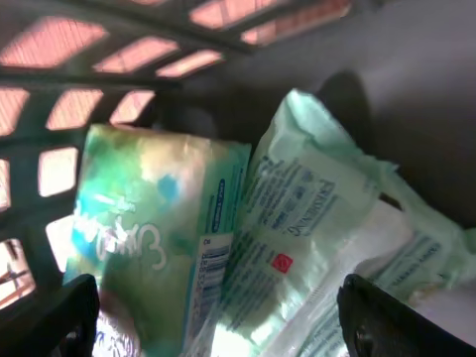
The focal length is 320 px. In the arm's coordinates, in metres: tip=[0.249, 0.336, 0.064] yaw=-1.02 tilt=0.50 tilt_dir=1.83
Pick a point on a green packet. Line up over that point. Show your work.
Green packet: at (149, 238)
Going straight down, the gripper lands at: (212, 293)
Error right in the picture ≈ -0.014 m
Error up in the picture ≈ 0.019 m
Picture right, in the arm's axes = (cos(yaw), sin(yaw)) = (cos(-1.02), sin(-1.02)) = (0.523, -0.852)
Picture up, in the arm's axes = (-sin(yaw), cos(yaw)) = (0.852, 0.523)
Move = error right × picture right + error up × picture up = -0.014 × (0.523, -0.852) + 0.019 × (0.852, 0.523) = (0.009, 0.022) m
Goal = tip + move = (0.249, 0.336) + (0.009, 0.022) = (0.258, 0.358) m
Distance to move = √(0.009² + 0.022²) = 0.024 m
Lined up before moving (within 0.02 m)? 0.024 ≥ 0.02, so no
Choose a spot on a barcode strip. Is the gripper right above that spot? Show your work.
Barcode strip: at (211, 273)
Going straight down, the gripper lands at: (212, 293)
Error right in the picture ≈ 0.001 m
Error up in the picture ≈ 0.010 m
Picture right, in the arm's axes = (cos(yaw), sin(yaw)) = (cos(-1.02), sin(-1.02)) = (0.523, -0.852)
Picture up, in the arm's axes = (-sin(yaw), cos(yaw)) = (0.852, 0.523)
Move = error right × picture right + error up × picture up = 0.001 × (0.523, -0.852) + 0.010 × (0.852, 0.523) = (0.009, 0.004) m
Goal = tip + move = (0.249, 0.336) + (0.009, 0.004) = (0.258, 0.340) m
Distance to move = √(0.009² + 0.004²) = 0.010 m
Lined up (within 0.02 m)? 0.010 < 0.02, so yes
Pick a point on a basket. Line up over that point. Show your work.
Basket: at (6, 130)
Going straight down, the gripper lands at: (212, 293)
Error right in the picture ≈ -0.053 m
Error up in the picture ≈ 0.046 m
Picture right, in the arm's axes = (cos(yaw), sin(yaw)) = (cos(-1.02), sin(-1.02)) = (0.523, -0.852)
Picture up, in the arm's axes = (-sin(yaw), cos(yaw)) = (0.852, 0.523)
Move = error right × picture right + error up × picture up = -0.053 × (0.523, -0.852) + 0.046 × (0.852, 0.523) = (0.011, 0.069) m
Goal = tip + move = (0.249, 0.336) + (0.011, 0.069) = (0.260, 0.405) m
Distance to move = √(0.011² + 0.069²) = 0.070 m
Lined up before moving (within 0.02 m)? 0.070 ≥ 0.02, so no
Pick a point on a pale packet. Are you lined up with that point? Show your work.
Pale packet: at (312, 218)
Going straight down, the gripper lands at: (212, 293)
Error right in the picture ≈ 0.024 m
Error up in the picture ≈ 0.024 m
Picture right, in the arm's axes = (cos(yaw), sin(yaw)) = (cos(-1.02), sin(-1.02)) = (0.523, -0.852)
Picture up, in the arm's axes = (-sin(yaw), cos(yaw)) = (0.852, 0.523)
Move = error right × picture right + error up × picture up = 0.024 × (0.523, -0.852) + 0.024 × (0.852, 0.523) = (0.033, -0.008) m
Goal = tip + move = (0.249, 0.336) + (0.033, -0.008) = (0.282, 0.328) m
Distance to move = √(0.033² + (-0.008)²) = 0.034 m
Lined up (within 0.02 m)? 0.034 ≥ 0.02, so no
